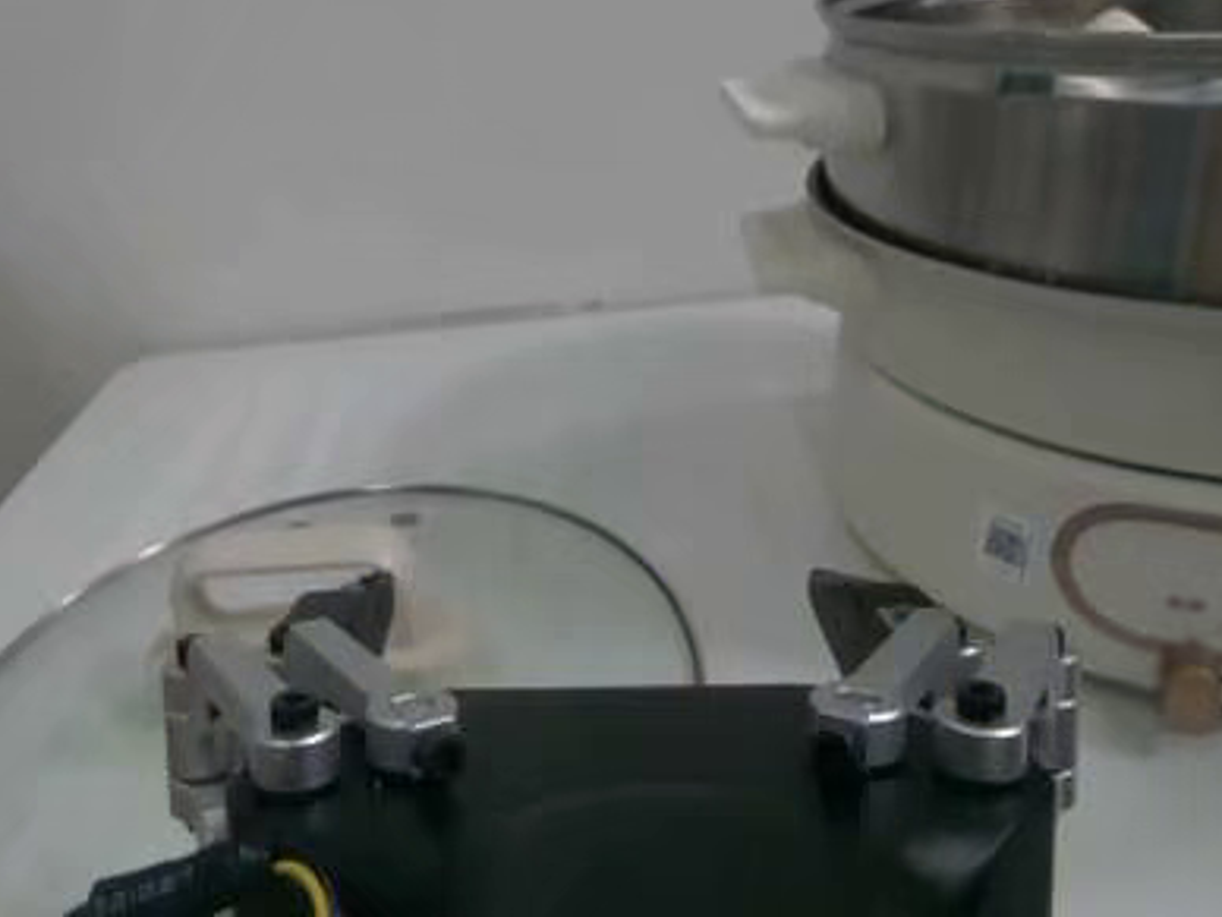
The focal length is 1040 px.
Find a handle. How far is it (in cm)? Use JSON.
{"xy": [810, 105], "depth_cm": 35.4}
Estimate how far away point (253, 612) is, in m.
0.36
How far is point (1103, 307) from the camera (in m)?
0.29
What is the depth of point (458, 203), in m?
0.69
